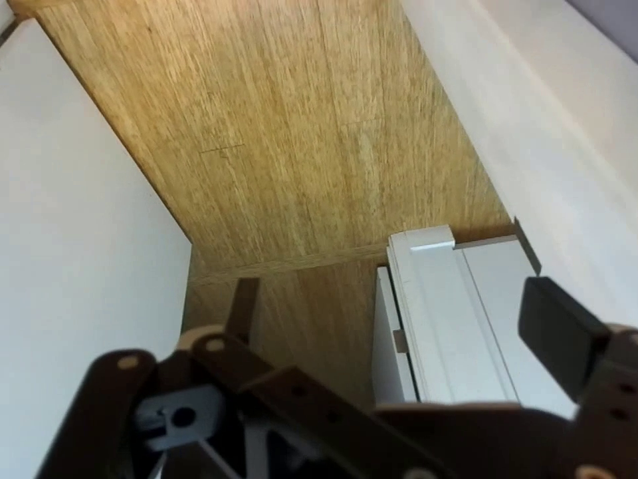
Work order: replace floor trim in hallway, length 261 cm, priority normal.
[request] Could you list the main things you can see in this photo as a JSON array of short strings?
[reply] ["wood floor", "white panel", "white cabinet-like furniture", "white wall or ledge", "black gripper parts"]
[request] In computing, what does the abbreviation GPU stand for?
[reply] Graphics processing unit
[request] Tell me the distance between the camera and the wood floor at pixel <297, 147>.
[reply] 1.52 m
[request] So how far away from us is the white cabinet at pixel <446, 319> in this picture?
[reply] 1.58 m
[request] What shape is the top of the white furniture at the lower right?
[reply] It looks roughly rectangular, with straight edges.
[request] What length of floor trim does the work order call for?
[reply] 261 cm
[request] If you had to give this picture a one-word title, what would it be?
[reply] Floorboards
